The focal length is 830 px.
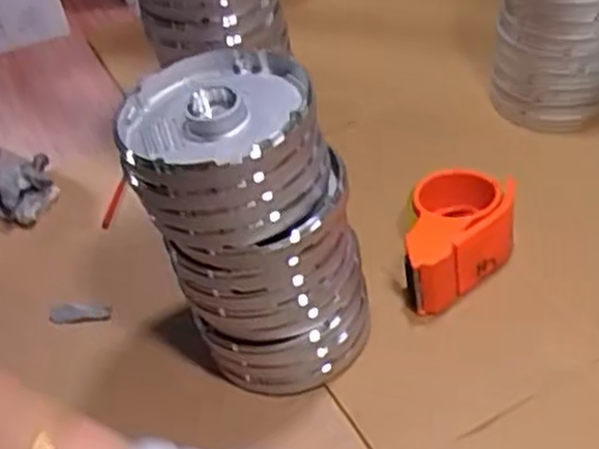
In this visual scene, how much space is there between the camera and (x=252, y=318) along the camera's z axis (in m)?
0.608

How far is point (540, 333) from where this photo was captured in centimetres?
65.8

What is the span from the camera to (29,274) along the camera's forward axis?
2.751ft

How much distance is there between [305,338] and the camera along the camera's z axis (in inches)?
25.54

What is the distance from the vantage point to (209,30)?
759 mm

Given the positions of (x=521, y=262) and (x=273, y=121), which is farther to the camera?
(x=521, y=262)

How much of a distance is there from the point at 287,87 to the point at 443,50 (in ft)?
1.539

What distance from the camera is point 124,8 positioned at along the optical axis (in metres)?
1.107

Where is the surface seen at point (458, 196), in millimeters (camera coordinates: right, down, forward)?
(142, -25, 733)

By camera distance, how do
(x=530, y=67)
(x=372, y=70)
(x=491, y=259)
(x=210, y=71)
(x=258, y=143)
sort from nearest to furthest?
(x=258, y=143)
(x=210, y=71)
(x=491, y=259)
(x=530, y=67)
(x=372, y=70)

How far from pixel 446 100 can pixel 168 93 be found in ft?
1.323

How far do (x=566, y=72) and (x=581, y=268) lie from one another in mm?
220

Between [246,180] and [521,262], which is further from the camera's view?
[521,262]

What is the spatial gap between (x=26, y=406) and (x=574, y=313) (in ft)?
1.503

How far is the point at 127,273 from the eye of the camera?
81.9 centimetres

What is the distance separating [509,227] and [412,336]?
0.124 m

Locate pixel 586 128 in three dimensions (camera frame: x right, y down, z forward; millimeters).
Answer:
(292, -98, 833)

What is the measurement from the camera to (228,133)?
55.7cm

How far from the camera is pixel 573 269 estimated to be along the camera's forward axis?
0.691 meters

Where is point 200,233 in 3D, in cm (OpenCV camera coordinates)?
(-6.8, 0.6, 56.8)

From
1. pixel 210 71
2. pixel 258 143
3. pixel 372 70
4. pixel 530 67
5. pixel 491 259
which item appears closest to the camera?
pixel 258 143

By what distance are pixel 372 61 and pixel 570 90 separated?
29.6 centimetres

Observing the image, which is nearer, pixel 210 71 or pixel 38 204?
pixel 210 71
